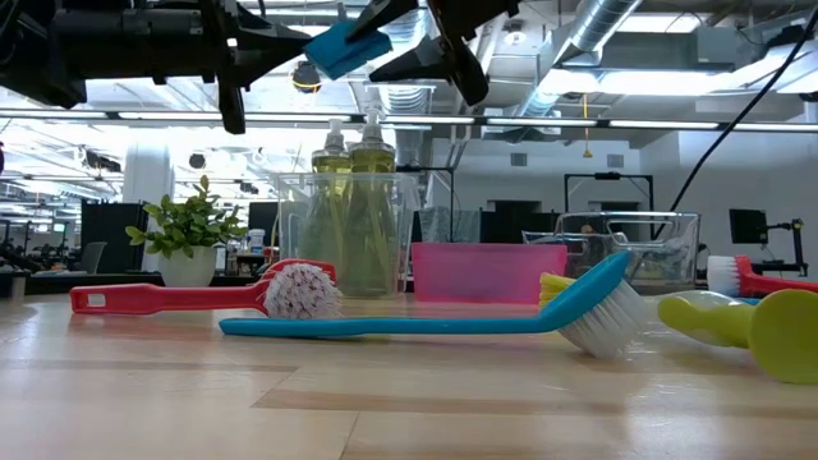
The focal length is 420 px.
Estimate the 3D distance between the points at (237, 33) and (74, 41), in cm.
12.6
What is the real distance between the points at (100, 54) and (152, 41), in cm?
4.3
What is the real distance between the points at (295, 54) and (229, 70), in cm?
6.6
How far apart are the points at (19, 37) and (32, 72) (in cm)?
2.7
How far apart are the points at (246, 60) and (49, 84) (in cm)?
17.0
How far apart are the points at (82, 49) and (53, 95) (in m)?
0.072
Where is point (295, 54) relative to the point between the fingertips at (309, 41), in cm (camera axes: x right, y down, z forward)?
-1.3, 1.5, -0.5
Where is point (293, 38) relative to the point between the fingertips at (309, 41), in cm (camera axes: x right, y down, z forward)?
-1.1, 0.6, -1.9
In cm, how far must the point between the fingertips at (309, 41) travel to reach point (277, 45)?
3.8
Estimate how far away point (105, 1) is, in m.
0.368
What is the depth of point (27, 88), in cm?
36.3
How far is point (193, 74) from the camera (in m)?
0.391
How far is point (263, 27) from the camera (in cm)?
39.7
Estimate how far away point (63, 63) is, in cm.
34.2
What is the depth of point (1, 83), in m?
0.352
